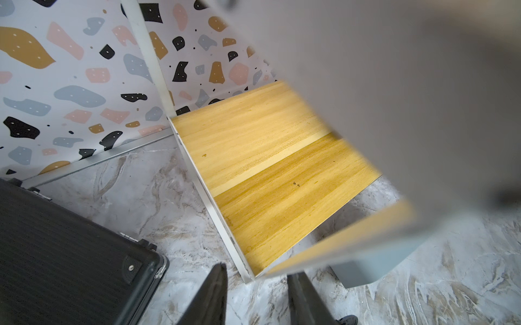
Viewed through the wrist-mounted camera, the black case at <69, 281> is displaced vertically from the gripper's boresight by 0.124 m down.
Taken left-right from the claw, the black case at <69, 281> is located 0.226 m left.
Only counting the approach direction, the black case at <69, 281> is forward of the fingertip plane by 0.076 m.
